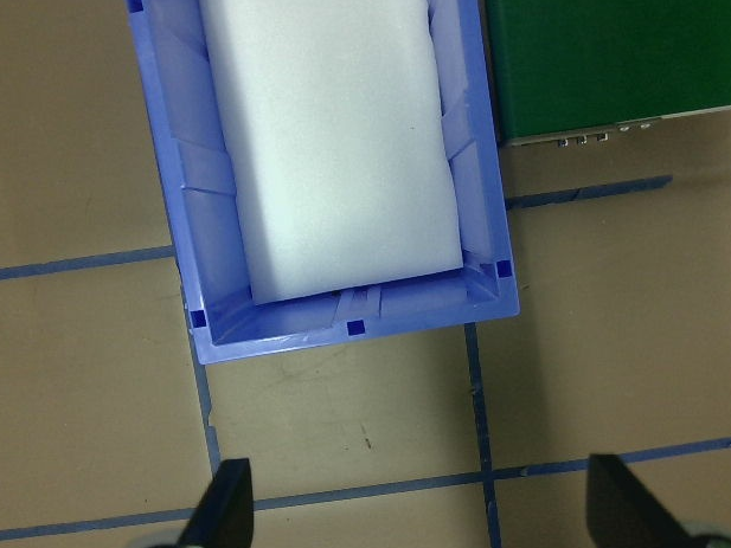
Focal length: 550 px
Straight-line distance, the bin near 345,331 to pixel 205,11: 11.0in.
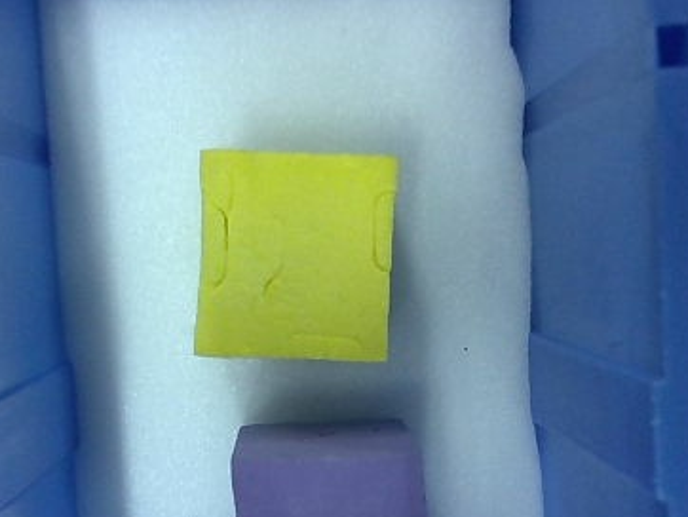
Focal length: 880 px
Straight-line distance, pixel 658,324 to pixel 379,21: 5.7in.
